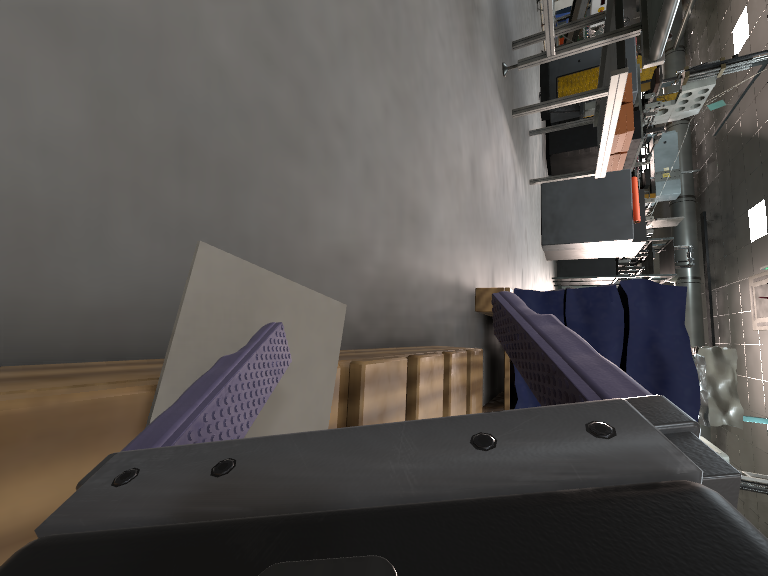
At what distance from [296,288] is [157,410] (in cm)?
11.8

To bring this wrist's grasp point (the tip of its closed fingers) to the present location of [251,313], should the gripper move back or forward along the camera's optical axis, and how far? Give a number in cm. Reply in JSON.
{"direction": "forward", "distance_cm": 3.9}

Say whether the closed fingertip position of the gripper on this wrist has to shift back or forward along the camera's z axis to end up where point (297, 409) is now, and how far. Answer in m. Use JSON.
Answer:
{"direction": "forward", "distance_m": 0.075}

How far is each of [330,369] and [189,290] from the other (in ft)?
0.466

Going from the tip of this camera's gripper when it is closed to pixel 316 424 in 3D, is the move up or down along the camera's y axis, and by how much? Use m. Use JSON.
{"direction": "down", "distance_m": 0.089}

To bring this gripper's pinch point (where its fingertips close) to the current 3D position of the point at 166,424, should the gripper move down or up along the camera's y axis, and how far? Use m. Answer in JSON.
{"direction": "down", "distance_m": 0.020}

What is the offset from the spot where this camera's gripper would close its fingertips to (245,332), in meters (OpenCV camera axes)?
(-0.090, 0.007, 0.035)

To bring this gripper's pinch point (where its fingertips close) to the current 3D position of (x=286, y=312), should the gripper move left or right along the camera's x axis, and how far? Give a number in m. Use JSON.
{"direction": "left", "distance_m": 0.073}

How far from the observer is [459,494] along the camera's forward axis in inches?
2.12

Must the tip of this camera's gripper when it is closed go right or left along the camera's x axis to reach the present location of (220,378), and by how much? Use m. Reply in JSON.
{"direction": "left", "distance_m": 0.063}

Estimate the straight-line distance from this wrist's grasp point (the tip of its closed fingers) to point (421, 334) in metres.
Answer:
0.645

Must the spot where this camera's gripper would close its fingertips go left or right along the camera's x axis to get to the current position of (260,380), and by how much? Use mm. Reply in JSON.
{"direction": "left", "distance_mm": 56}

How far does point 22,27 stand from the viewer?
0.223 metres

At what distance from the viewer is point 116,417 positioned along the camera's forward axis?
6.23 inches

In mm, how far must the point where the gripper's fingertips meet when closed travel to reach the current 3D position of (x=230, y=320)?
99

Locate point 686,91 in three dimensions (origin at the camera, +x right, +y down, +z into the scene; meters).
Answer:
(3.960, -2.573, 4.506)

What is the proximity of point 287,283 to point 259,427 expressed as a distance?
0.099 m

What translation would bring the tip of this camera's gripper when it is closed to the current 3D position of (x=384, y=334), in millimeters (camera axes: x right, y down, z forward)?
(-1, 67, 469)

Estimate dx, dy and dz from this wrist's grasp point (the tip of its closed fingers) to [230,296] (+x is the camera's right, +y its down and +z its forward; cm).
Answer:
(-9.6, -1.6, 2.5)

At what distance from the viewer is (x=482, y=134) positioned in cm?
146.0
